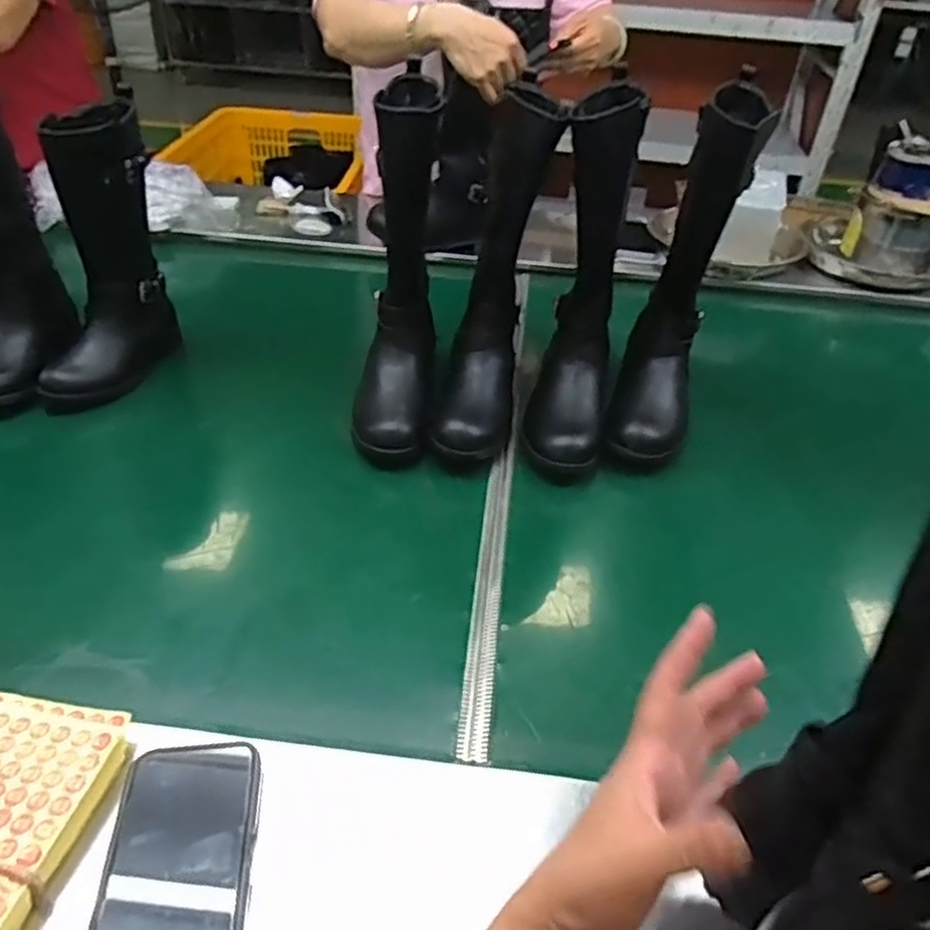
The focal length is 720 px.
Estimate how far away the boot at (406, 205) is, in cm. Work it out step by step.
Opposite edges: (416, 60), (388, 469)
True size ≈ 42.7 cm
Apparent size = √((416 − 388)² + (469 − 60)²) = 410 px
Depth = focal length × true size ÷ apparent size = 720 × 42.7 ÷ 410 = 75.0 cm
